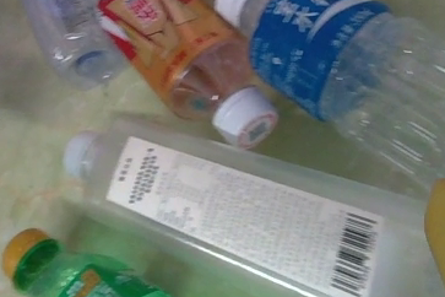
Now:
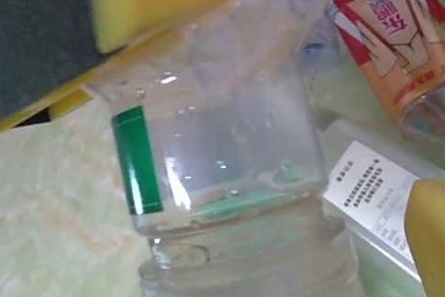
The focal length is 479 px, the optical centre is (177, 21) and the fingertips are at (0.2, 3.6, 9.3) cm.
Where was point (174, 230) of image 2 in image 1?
out of view
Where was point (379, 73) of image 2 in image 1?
[145, 64]
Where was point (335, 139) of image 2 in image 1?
[115, 140]
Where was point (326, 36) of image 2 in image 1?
[100, 41]
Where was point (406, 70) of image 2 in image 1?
[163, 55]
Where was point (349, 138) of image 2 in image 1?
[126, 134]
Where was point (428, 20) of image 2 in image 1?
[175, 4]
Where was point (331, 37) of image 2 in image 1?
[105, 41]
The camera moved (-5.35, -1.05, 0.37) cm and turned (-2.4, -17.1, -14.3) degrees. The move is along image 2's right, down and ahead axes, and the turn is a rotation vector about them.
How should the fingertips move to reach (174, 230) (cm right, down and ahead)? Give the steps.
In image 1: out of view, so can't triangulate
Depth by eye ~ 8.5 cm
Right of the camera = (x - centre x) * depth / focal length = (174 - 177) * 8.5 / 479 = -0.1 cm
Down from the camera = (y - centre y) * depth / focal length = (230 - 21) * 8.5 / 479 = 3.7 cm
Offset = (right, down, depth) - fingertips = (-0.1, 3.7, 8.5) - (0.2, 3.6, 9.3) = (-0.3, 0.1, -0.8) cm
Between the fingers? yes
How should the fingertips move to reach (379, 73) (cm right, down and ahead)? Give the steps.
In image 1: (145, 64)
Lens distortion: small
With the camera's turn undone = (145, 64) rotated by (2.4, 17.1, 14.3) degrees = (281, 53)
Parallax in x = 281 - 379 = -98 px
Pixels from centre = 281 - 177 = 104 px
Depth = (focal length * move right - pixels from centre * move ahead) / parallax = (479 * (-5.35) - 104 * 0.37) / (-98) = (-2562.65 - 38.48) / (-98) = -2601.13 / (-98) = 26.5 cm
Right of the camera = (x - centre x) * depth / focal length = (379 - 177) * 26.5 / 479 = 11.2 cm
Down from the camera = (y - centre y) * depth / focal length = (73 - 21) * 26.5 / 479 = 2.9 cm
Offset = (right, down, depth) - fingertips = (11.2, 2.9, 26.5) - (0.2, 3.6, 9.3) = (11.0, -0.7, 17.2) cm
Between the fingers? no
